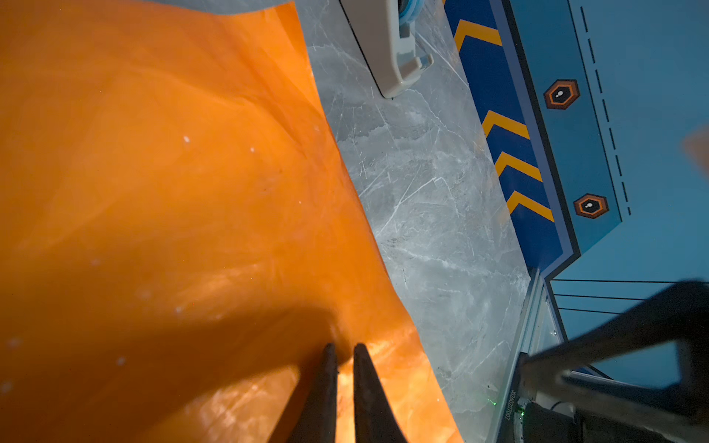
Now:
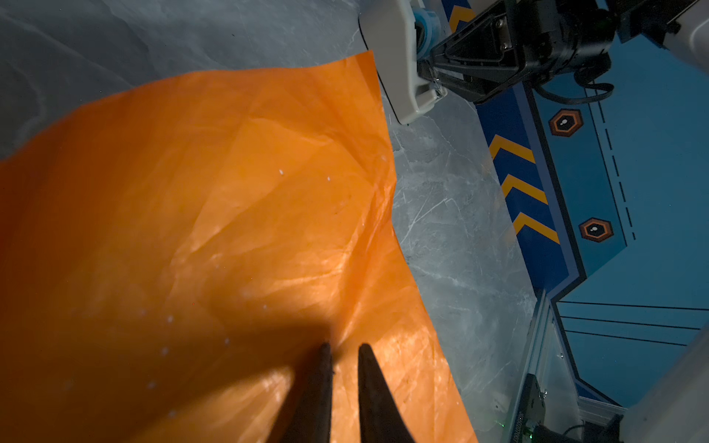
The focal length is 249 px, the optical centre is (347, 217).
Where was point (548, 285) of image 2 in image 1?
[542, 264]
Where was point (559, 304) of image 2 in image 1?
[553, 282]
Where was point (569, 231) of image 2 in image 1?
[564, 208]
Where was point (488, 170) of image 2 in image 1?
[480, 147]
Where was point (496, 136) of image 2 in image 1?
[490, 112]
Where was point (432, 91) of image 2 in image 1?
[417, 59]
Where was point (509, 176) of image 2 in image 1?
[502, 154]
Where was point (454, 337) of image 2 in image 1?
[444, 320]
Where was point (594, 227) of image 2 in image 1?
[589, 203]
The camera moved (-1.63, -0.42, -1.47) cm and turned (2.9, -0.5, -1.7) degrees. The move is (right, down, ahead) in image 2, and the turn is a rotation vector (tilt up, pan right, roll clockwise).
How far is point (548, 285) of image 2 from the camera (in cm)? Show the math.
Same point in image 1: (542, 264)
Lens distortion: small
With the camera's turn undone = (542, 264) rotated by (-2.9, 0.5, 1.7) degrees = (546, 284)
Parallax in x = 546 - 548 = -2 px, too small to triangulate
Estimated depth ≈ 55.0 cm
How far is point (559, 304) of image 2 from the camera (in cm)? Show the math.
Same point in image 1: (553, 282)
Lens distortion: small
With the camera's turn undone = (553, 282) rotated by (-2.9, 0.5, 1.7) degrees = (558, 302)
Parallax in y = 302 - 304 = -2 px, too small to triangulate
Estimated depth ≈ 54.9 cm
